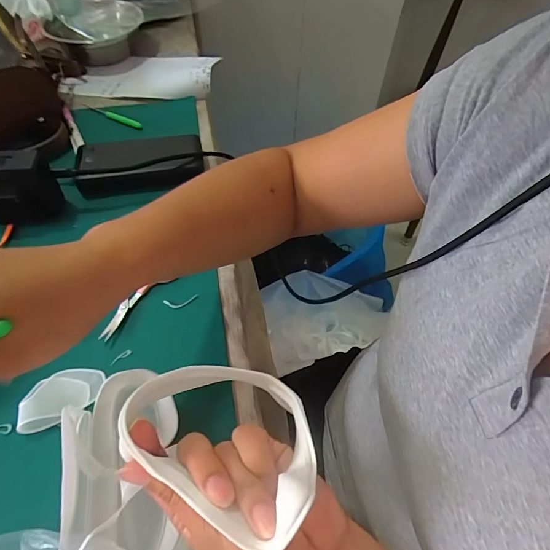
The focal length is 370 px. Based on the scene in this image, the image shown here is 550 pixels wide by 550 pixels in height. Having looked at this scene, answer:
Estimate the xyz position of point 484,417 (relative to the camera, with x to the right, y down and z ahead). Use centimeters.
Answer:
(11.3, 7.7, 20.2)

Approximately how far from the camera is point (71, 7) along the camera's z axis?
2.226 feet

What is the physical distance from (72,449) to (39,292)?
152 mm

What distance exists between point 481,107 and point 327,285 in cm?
66.1

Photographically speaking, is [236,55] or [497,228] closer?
[497,228]

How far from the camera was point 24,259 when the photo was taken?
0.603 feet

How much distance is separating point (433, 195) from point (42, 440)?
1.205 feet

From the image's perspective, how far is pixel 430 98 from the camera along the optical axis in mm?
258

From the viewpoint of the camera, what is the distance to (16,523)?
28.6cm

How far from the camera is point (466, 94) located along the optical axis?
9.30 inches

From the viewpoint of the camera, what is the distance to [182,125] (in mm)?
575

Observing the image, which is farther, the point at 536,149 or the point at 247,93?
the point at 247,93

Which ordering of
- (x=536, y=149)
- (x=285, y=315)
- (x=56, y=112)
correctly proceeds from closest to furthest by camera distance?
(x=536, y=149) < (x=56, y=112) < (x=285, y=315)

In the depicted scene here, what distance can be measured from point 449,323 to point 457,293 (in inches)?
0.89

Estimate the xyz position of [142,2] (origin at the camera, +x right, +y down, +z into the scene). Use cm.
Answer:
(-23.6, -48.5, 66.5)

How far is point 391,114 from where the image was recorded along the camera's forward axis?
0.993ft

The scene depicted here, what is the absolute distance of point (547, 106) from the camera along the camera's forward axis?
203 millimetres

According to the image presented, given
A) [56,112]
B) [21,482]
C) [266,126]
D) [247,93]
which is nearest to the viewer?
[21,482]

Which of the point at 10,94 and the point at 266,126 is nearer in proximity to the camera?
the point at 10,94

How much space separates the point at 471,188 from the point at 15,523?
408mm

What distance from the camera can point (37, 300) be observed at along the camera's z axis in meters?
0.178

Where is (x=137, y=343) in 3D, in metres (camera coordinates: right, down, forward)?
(-0.131, 0.065, 0.358)

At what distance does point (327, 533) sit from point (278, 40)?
3.532 ft
